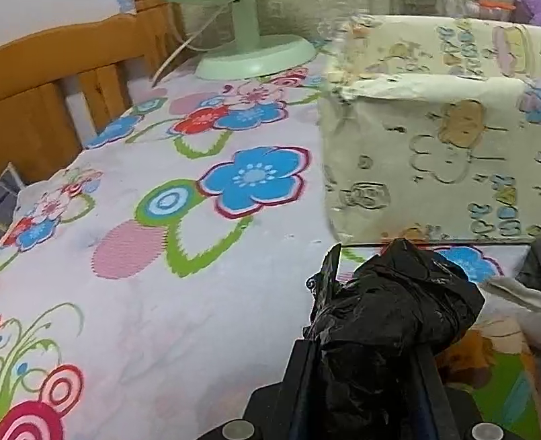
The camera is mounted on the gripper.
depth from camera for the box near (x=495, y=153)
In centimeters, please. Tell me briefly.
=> Close to 16.6 centimetres.
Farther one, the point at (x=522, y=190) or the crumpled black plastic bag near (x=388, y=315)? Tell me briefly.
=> The point at (x=522, y=190) is deeper.
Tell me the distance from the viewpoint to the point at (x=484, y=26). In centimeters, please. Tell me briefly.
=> 25.4 centimetres.
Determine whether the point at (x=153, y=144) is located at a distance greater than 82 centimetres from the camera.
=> no
